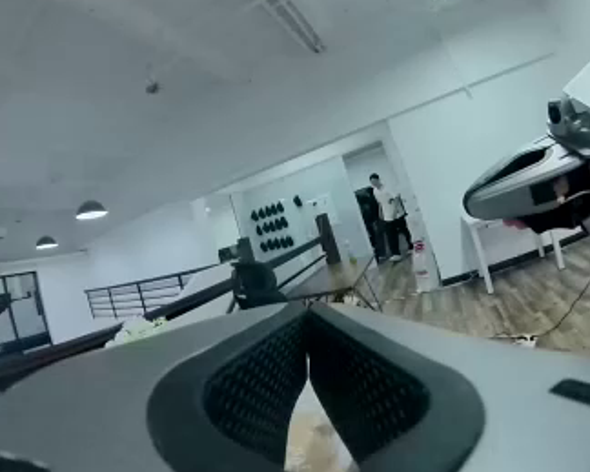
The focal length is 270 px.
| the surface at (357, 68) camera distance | 3.08 meters. |
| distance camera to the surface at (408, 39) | 2.76 meters. |
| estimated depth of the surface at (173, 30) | 2.39 meters. |
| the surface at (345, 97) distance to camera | 3.23 meters. |
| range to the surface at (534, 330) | 1.65 meters. |
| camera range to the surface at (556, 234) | 2.24 meters. |
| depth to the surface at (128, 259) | 6.00 meters. |
